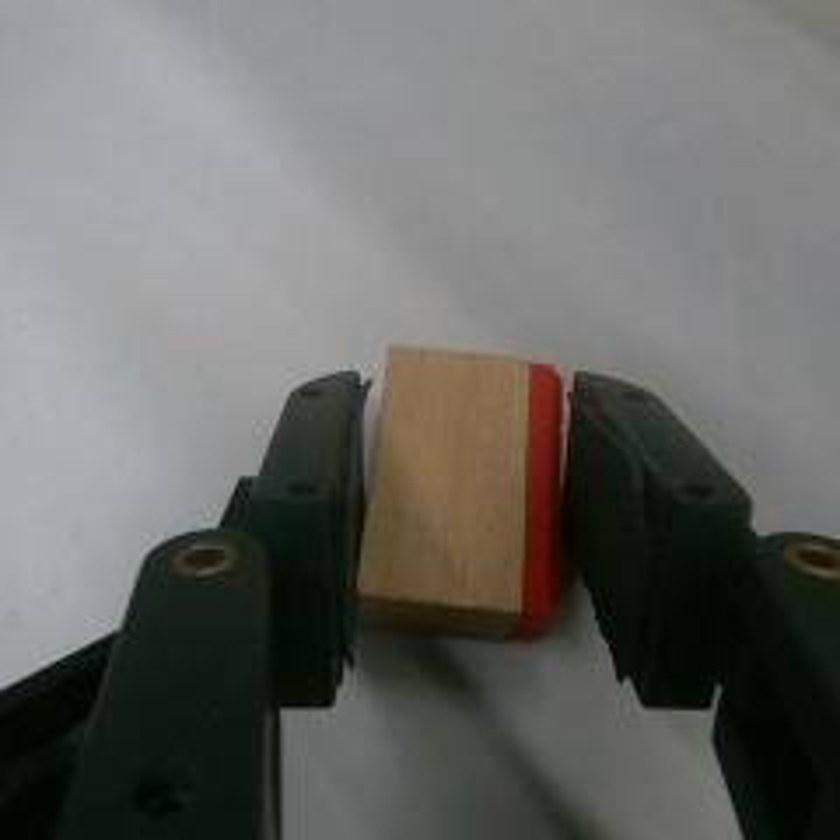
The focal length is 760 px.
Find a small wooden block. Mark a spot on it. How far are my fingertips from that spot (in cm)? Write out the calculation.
Where the fingertips would meet: pixel (464, 464), depth ≈ 11.2 cm
Small wooden block: pixel (460, 565), depth ≈ 8.1 cm
Ahead = object depth - fingertip depth = 8.1 - 11.2 = -3.1 cm
Right of the fingertips ≈ -0.3 cm
Down from the fingertips ≈ 0.9 cm
Total distance = sqrt(ahead^2 + right^2 + down^2) = sqrt((-3.1)^2 + (-0.3)^2 + 0.9^2) = 3.2 cm
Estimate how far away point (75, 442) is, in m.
0.11
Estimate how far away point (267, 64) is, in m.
0.15
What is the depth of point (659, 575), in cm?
6.9
